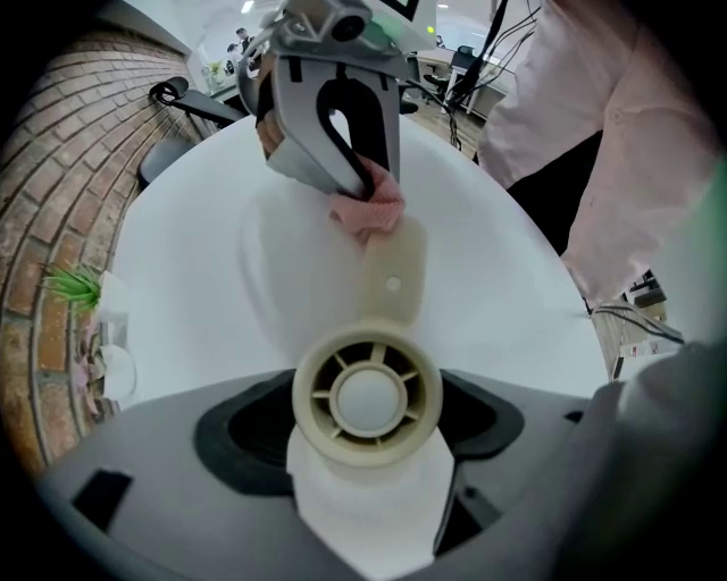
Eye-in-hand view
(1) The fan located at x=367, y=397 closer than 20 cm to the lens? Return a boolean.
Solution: true
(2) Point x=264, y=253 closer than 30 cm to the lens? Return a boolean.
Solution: true
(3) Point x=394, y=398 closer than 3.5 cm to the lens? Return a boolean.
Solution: false
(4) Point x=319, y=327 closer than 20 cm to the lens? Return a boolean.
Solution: true
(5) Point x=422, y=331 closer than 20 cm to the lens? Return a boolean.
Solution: true
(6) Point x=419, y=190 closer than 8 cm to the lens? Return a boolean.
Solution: false
